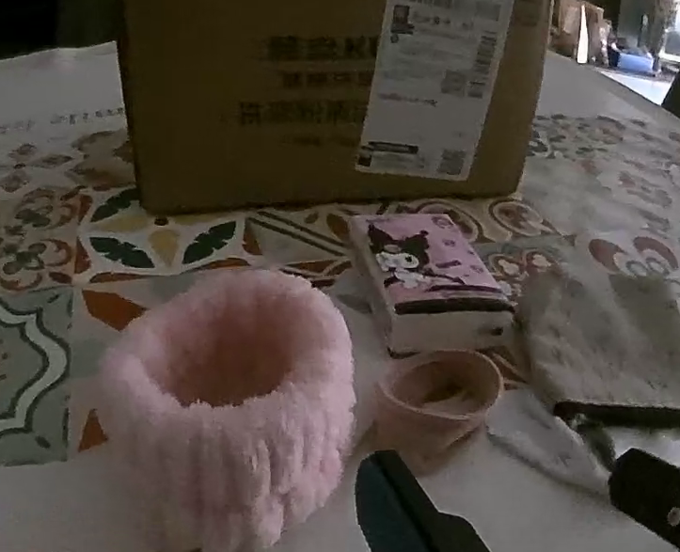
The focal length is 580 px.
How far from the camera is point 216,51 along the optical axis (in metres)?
0.251

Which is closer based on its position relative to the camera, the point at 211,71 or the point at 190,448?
the point at 190,448

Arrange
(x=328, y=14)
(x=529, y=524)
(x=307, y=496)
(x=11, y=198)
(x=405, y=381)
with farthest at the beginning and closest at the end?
(x=11, y=198)
(x=328, y=14)
(x=405, y=381)
(x=529, y=524)
(x=307, y=496)

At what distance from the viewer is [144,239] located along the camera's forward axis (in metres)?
0.281

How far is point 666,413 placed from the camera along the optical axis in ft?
0.686

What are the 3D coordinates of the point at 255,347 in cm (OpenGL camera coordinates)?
(-2.5, -2.1, -16.7)

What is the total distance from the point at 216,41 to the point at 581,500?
24.2 cm

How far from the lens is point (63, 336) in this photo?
21.8 centimetres

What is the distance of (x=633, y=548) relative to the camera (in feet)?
0.560

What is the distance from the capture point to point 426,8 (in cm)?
26.7

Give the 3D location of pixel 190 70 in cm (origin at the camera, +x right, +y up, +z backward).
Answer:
(-6.5, 9.7, -25.2)

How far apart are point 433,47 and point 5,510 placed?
0.917 ft

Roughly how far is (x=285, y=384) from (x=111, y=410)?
4.5 cm

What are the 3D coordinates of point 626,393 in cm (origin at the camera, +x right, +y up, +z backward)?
(12.1, -4.4, -21.4)

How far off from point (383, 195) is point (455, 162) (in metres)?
0.048

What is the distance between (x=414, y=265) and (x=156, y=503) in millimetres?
138

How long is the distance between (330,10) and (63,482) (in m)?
0.230

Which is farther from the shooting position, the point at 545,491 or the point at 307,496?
the point at 545,491

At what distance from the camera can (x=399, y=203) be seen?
33.4 centimetres

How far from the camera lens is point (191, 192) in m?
0.292

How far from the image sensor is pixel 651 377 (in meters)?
0.224

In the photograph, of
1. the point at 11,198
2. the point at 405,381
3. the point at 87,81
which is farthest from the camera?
the point at 87,81
